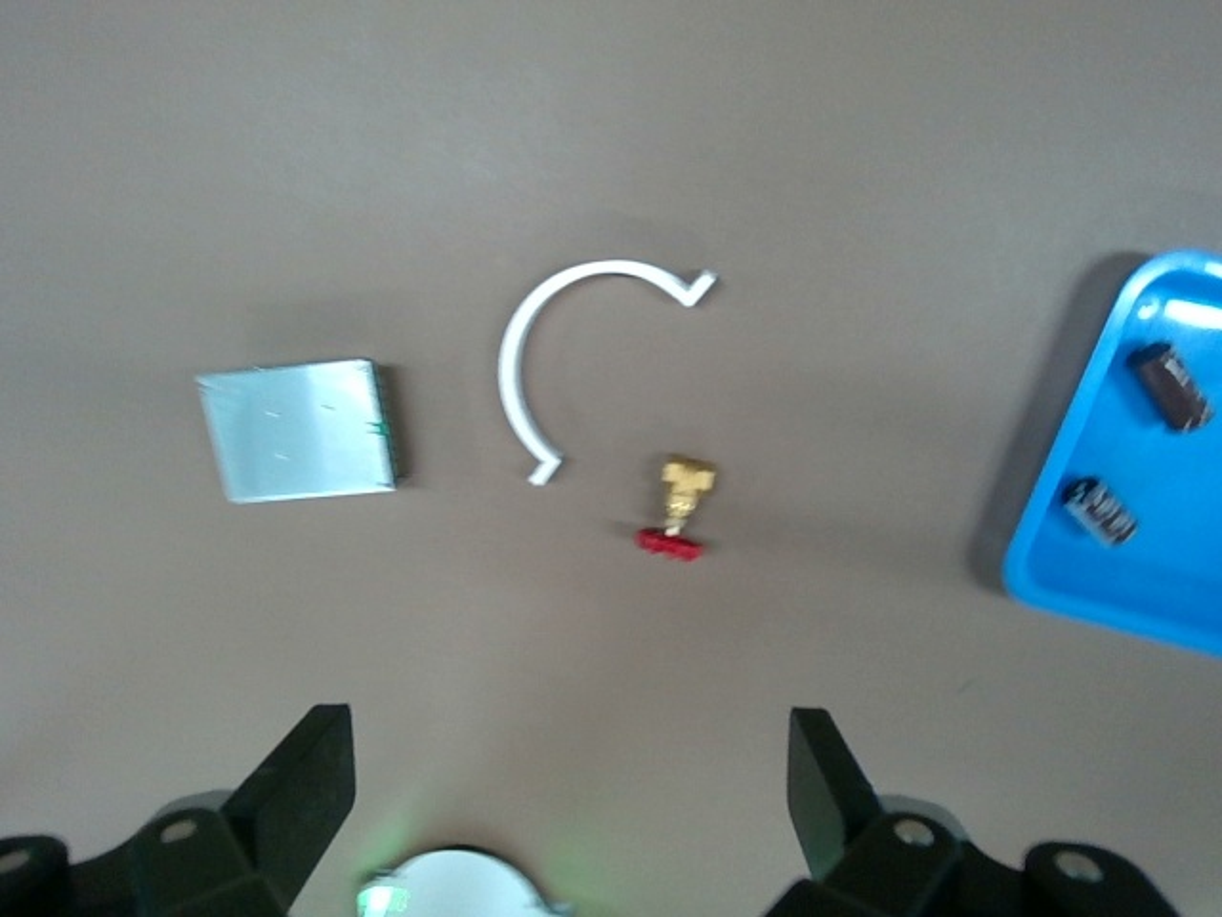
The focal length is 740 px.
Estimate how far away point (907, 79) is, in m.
0.486
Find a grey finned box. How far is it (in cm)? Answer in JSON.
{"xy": [298, 430], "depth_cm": 54.4}
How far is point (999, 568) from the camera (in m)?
0.574
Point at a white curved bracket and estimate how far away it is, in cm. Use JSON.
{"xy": [690, 295], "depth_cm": 51.2}
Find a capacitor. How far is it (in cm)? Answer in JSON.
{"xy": [1093, 505], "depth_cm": 52.3}
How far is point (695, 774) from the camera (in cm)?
64.3
